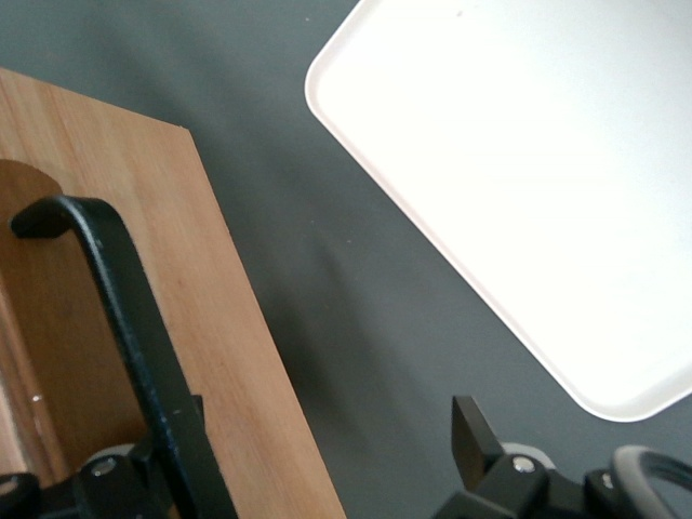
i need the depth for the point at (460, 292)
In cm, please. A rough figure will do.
34 cm
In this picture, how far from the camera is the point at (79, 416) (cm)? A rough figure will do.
14 cm
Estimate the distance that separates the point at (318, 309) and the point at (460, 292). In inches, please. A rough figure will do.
5 in
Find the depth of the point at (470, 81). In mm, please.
321 mm
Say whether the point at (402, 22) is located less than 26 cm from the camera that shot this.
no
